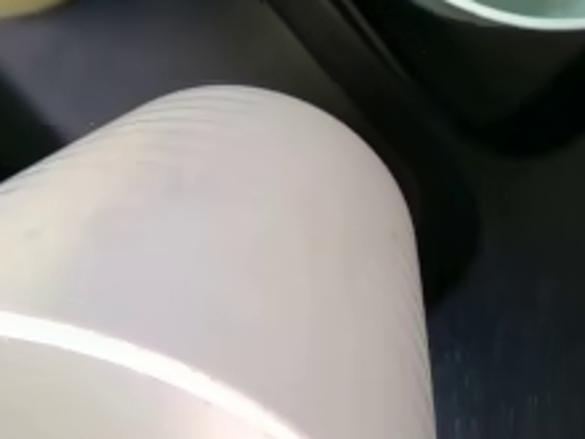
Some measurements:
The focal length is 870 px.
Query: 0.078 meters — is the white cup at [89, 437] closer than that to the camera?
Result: no
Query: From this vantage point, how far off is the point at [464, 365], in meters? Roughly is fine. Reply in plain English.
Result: In this image, the depth of the point at [464, 365] is roughly 0.21 meters.
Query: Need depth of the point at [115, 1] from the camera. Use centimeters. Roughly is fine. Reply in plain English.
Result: From where the picture was taken, the point at [115, 1] is about 21 centimeters away.
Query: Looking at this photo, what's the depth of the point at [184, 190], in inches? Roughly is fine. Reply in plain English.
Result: From the viewpoint of this photo, the point at [184, 190] is 4 inches away.
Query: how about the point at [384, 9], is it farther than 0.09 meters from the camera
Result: yes
